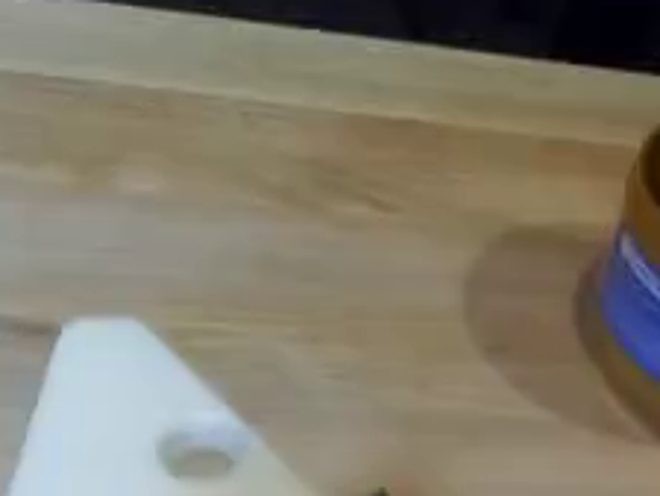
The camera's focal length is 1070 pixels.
- Next: pixel <368, 212> or pixel <582, 444>, which is closer to the camera? Return JSON.
- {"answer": "pixel <582, 444>"}
- What's the range from the camera to pixel <444, 101> in cm? Roughly is fine. Return JSON.
- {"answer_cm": 65}
- How far back from the lens is pixel <547, 359> in cm? Roughly is fine. Return JSON.
- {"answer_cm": 50}
- Could you check which is nearer to the camera, pixel <649, 60> or pixel <89, 277>? Return JSON.
- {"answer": "pixel <89, 277>"}
- Distance of pixel <121, 86> from the lens in cm? Roughly is fine. Return JSON.
- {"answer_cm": 60}
- How far is pixel <582, 444> located from pixel <547, 359> in cm? Roughly is fine. Return JSON.
- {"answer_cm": 5}
- How far is pixel <368, 212> located from pixel <121, 86> in cm? Roughly is fine. Return JSON.
- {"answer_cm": 16}
